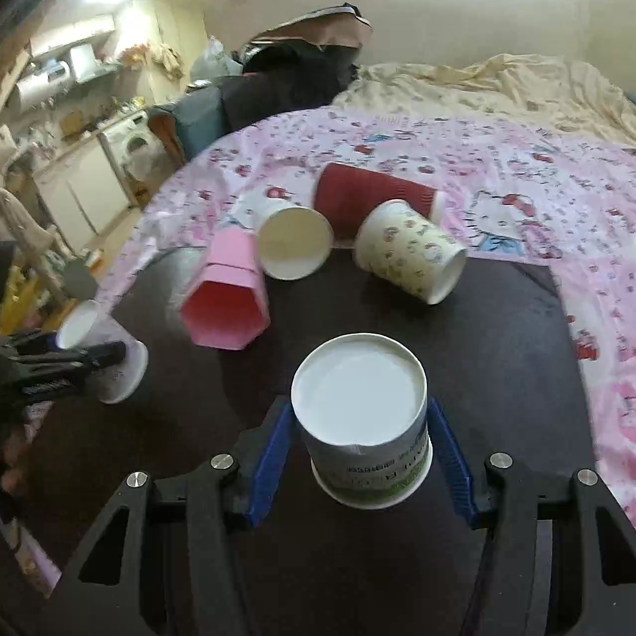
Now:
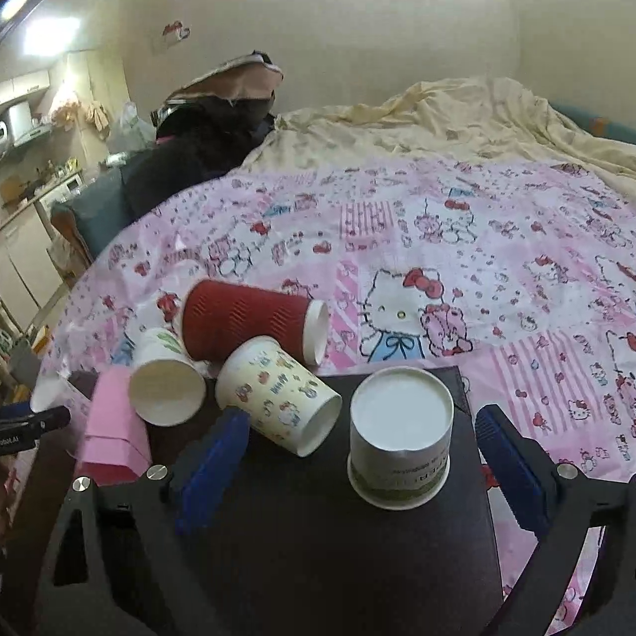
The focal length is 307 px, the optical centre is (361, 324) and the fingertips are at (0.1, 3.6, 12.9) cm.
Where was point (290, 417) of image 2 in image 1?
[434, 254]
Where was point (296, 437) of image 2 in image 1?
[437, 273]
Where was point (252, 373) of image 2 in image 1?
[398, 219]
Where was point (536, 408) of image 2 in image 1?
[613, 305]
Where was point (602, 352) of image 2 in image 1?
out of view
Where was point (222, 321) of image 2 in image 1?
[354, 193]
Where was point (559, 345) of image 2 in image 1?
[629, 267]
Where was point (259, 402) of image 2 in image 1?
[404, 242]
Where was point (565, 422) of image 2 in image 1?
[635, 320]
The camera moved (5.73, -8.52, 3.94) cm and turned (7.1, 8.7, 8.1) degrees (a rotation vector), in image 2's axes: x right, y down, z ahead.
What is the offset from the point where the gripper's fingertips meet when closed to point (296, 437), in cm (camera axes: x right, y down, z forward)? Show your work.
Same point in image 1: (437, 273)
Lens distortion: too large to triangulate
Estimated depth ≈ 17.9 cm
Right of the camera ≈ -4.0 cm
Down from the camera ≈ 7.0 cm
Offset = (right, down, depth) - fingertips = (-4.0, 7.0, 17.9) - (0.1, 3.6, 12.9) = (-4.1, 3.4, 5.0) cm
Between the fingers? no
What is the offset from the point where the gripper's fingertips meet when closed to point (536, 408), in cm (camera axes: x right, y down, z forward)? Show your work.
Same point in image 1: (613, 305)
Lens distortion: too large to triangulate
Estimated depth ≈ 20.6 cm
Right of the camera ≈ 13.7 cm
Down from the camera ≈ 6.6 cm
Offset = (right, down, depth) - fingertips = (13.7, 6.6, 20.6) - (0.1, 3.6, 12.9) = (13.6, 3.0, 7.7) cm
Between the fingers? no
